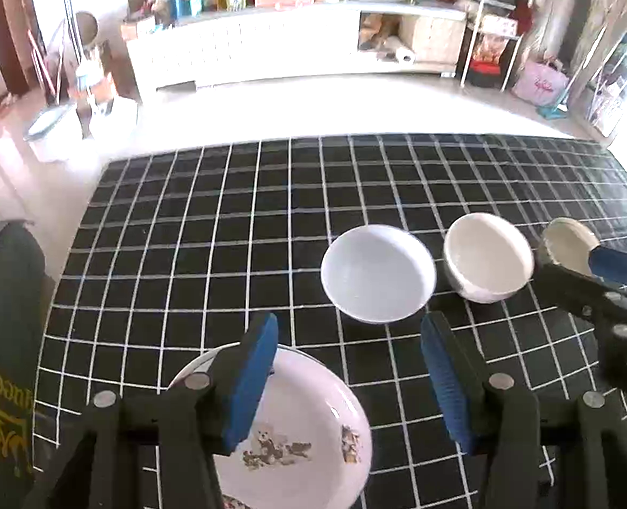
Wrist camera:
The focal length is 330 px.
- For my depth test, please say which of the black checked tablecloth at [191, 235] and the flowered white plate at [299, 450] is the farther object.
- The black checked tablecloth
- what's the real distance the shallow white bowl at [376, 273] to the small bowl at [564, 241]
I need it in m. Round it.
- 0.28 m
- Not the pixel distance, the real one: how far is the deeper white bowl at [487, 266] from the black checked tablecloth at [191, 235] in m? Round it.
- 0.38 m
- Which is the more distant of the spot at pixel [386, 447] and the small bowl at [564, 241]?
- The small bowl at [564, 241]
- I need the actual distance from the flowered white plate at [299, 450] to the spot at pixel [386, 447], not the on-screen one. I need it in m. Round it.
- 0.09 m
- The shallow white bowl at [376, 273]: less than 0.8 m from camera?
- Yes
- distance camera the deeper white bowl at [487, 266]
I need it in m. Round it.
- 0.36 m
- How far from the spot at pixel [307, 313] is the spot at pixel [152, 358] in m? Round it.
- 0.19 m
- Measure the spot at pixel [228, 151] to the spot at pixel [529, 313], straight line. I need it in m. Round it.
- 0.51 m
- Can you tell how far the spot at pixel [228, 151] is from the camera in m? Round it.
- 0.52 m
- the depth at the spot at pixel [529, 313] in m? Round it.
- 0.34 m
